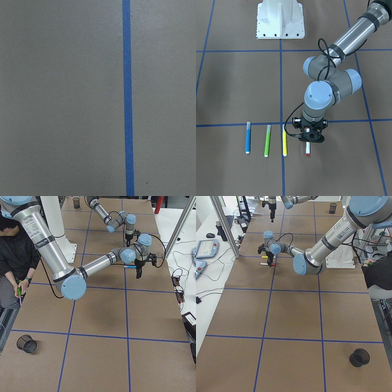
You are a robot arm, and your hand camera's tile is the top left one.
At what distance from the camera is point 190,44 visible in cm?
32.1

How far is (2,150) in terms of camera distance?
31.5 centimetres

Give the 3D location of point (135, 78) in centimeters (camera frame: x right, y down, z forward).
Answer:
(4.9, -2.6, 31.9)

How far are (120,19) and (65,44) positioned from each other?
81mm

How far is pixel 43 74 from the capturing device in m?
0.323

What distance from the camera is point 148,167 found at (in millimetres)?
308

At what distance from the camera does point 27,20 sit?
13.01 inches

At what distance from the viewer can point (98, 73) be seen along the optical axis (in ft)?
1.052

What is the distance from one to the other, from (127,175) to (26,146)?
136 mm

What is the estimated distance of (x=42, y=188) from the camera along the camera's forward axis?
309 millimetres

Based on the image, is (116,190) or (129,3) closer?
(116,190)

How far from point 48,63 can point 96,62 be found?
63 mm

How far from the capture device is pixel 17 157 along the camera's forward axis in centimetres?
31.4

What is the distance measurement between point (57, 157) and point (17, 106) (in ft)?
0.284

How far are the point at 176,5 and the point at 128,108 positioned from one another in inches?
5.84

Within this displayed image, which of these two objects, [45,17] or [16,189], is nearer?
[16,189]

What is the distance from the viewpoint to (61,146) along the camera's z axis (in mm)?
314

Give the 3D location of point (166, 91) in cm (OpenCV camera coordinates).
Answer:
(8.8, -0.9, 31.6)

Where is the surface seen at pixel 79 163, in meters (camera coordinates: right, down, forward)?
(-0.024, 0.084, 0.311)

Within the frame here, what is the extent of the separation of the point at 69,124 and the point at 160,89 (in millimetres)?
125
